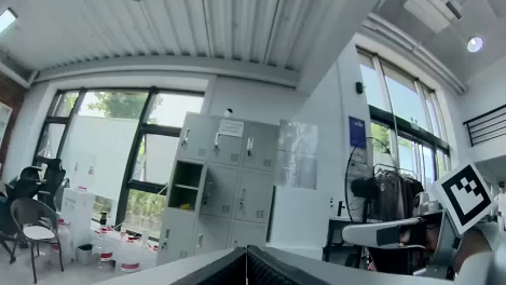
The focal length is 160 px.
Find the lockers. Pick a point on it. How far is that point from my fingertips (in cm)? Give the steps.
Where the fingertips would meet: pixel (251, 241), depth ~ 11.0 cm
Lockers: pixel (235, 186), depth ~ 135.8 cm
Ahead = object depth - fingertip depth = 135.8 - 11.0 = 124.8 cm
Right of the fingertips ~ -4.2 cm
Down from the fingertips ~ 11.4 cm
Straight-line distance = sqrt(ahead**2 + right**2 + down**2) = sqrt(124.8**2 + (-4.2)**2 + 11.4**2) = 125.4 cm
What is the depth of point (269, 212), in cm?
132.8
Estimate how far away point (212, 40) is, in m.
1.673
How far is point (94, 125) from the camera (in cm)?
216.1
